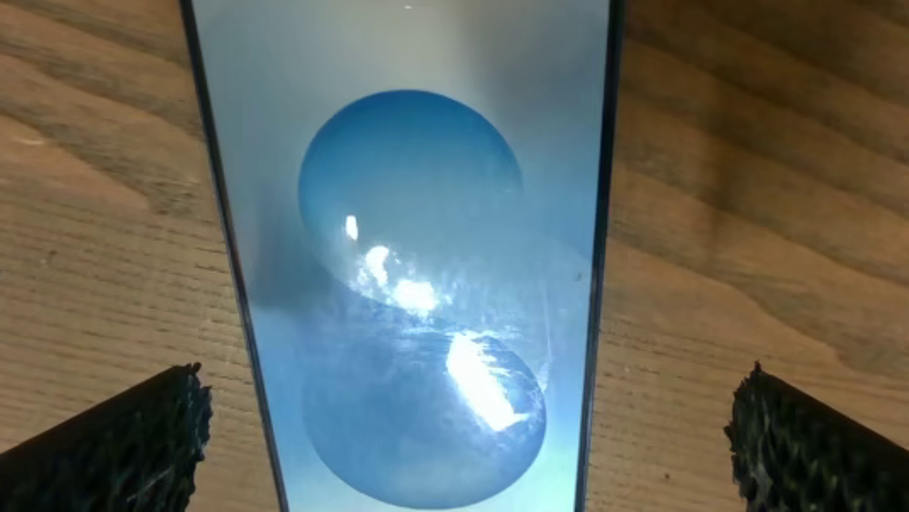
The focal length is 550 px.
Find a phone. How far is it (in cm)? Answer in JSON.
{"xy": [404, 43], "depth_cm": 9.5}
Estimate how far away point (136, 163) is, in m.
0.112
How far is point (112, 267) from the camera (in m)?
0.120
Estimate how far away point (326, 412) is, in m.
0.125
